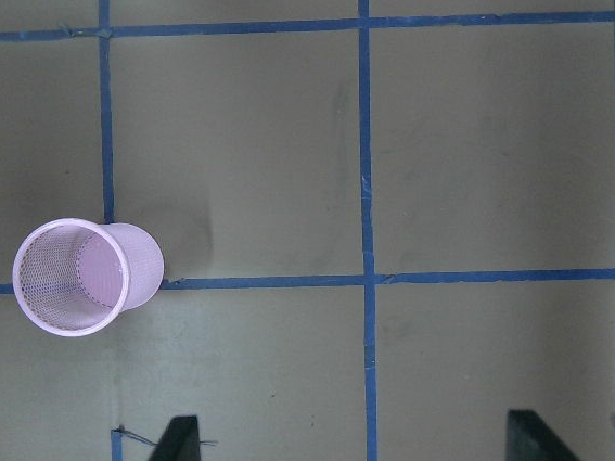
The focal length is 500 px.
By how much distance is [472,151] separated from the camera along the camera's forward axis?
1.546 ft

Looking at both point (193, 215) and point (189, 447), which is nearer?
point (189, 447)

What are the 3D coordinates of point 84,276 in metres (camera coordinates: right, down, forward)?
(-0.212, 0.043, 0.480)

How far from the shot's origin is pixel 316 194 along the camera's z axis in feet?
1.563

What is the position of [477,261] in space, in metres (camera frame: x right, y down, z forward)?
(0.160, 0.030, 0.473)

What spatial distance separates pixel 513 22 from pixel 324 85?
0.184m

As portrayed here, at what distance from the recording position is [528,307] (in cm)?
47.2

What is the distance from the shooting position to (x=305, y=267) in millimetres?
478

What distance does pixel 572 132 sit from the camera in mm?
468

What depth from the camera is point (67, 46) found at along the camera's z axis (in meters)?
0.481

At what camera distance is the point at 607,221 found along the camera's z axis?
0.468 m

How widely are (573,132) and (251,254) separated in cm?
32.1

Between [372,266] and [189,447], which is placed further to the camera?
[372,266]

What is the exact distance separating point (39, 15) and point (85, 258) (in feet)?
0.766

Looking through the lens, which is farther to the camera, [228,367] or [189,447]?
[228,367]

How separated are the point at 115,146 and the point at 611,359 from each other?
51.1 cm

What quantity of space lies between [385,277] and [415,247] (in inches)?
1.56

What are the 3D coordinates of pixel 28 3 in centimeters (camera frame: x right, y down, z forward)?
(-26.3, -21.4, 48.1)

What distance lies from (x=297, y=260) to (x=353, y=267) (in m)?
0.053

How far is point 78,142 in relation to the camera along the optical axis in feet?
1.583

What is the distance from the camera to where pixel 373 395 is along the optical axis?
0.478 m
